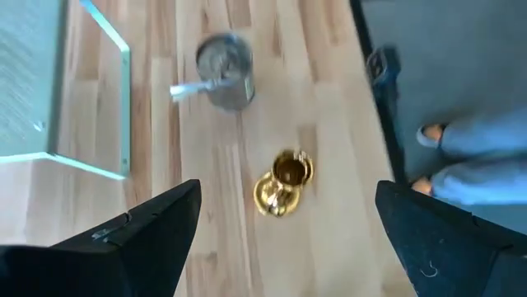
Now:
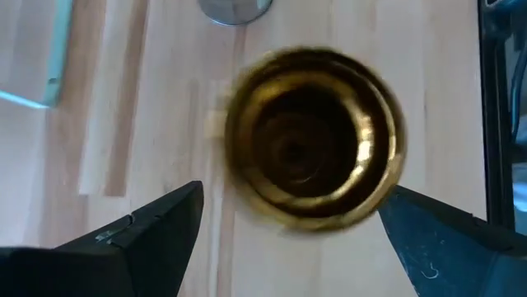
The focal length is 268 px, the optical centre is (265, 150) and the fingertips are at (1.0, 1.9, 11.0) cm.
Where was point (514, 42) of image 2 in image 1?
[390, 100]
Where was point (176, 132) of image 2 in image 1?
[209, 180]
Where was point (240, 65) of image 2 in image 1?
[241, 134]
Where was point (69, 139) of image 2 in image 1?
[140, 199]
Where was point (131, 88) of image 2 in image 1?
[176, 160]
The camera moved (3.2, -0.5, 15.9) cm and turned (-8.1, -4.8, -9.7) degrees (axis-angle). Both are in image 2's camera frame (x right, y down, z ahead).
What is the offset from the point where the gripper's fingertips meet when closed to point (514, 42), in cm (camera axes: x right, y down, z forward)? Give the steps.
Same point in image 1: (390, 100)
Lens distortion: small
Without the rotation = (390, 100) rotated by (8.1, 4.8, 9.7) degrees = (434, 82)
Disparity in x = 434 − 514 = -80 px
Pixels from centre = 434 − 265 = 169 px
Depth = (focal length × move right − pixels from centre × move ahead) / disparity = (268 × 3.2 − 169 × 15.9) / (-80) = (857.6 − 2687.1) / (-80) = -1829.5 / (-80) = 22.9 cm
Right of the camera ≈ 21.6 cm
Down from the camera ≈ -9.4 cm
Offset = (right, down, depth) − fingertips = (21.6, -9.4, 22.9) − (1.0, 1.9, 11.0) = (20.6, -11.3, 11.9) cm
Is that point where the fingertips would close? no
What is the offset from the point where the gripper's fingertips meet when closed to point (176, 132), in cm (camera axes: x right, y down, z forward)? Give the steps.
Same point in image 1: (209, 180)
Lens distortion: small
Without the rotation = (209, 180) rotated by (8.1, 4.8, 9.7) degrees = (231, 134)
Disparity in x = 231 − 176 = 55 px
Pixels from centre = 231 − 265 = -34 px
Depth = (focal length × move right − pixels from centre × move ahead) / disparity = (268 × 3.2 − (-34) × 15.9) / 55 = (857.6 − (-540.6)) / 55 = 1398.2 / 55 = 25.4 cm
Right of the camera = (x − centre x) × depth / focal length = (176 − 265) × 25.4 / 268 = -8.4 cm
Down from the camera = (y − centre y) × depth / focal length = (132 − 150) × 25.4 / 268 = -1.7 cm
Offset = (right, down, depth) − fingertips = (-8.4, -1.7, 25.4) − (1.0, 1.9, 11.0) = (-9.4, -3.6, 14.4) cm
Is that point where the fingertips would close? no
